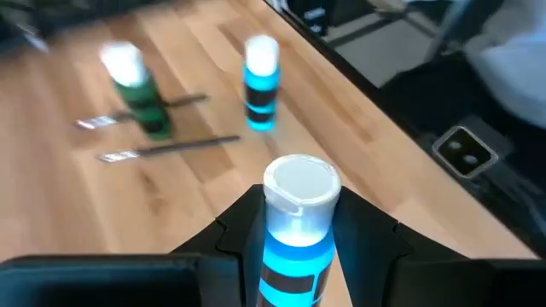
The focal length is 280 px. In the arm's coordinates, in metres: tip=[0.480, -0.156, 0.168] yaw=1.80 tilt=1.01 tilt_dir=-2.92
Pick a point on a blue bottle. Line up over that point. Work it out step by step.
Blue bottle: at (293, 223)
Where the gripper would land: (300, 203)
Offset right in the picture ≈ -0.004 m
Offset up in the picture ≈ -0.012 m
Picture right, in the arm's axes = (cos(yaw), sin(yaw)) = (cos(1.80), sin(1.80)) = (-0.227, 0.974)
Picture up, in the arm's axes = (-sin(yaw), cos(yaw)) = (-0.974, -0.227)
Move = offset right × picture right + offset up × picture up = -0.004 × (-0.227, 0.974) + (-0.012) × (-0.974, -0.227) = (0.013, -0.001) m
New position = tip + move = (0.480, -0.156) + (0.013, -0.001) = (0.493, -0.157) m
Distance to move = √(0.013² + (-0.001)²) = 0.013 m
Lined up before the move (within 0.02 m)? 0.013 < 0.02, so yes
